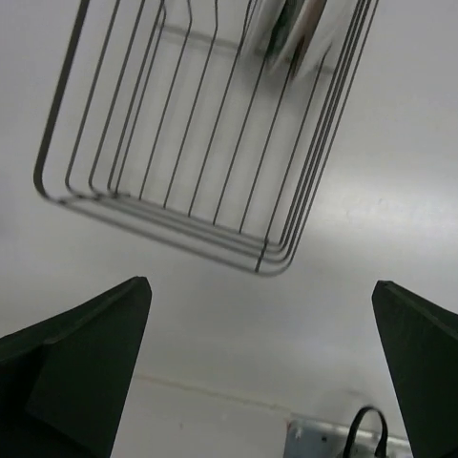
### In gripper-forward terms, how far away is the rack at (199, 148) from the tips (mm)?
281 mm

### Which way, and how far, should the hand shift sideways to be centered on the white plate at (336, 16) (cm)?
right: 6 cm

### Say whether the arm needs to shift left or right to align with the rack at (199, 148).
left

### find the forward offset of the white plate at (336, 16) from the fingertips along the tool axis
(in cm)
22 cm

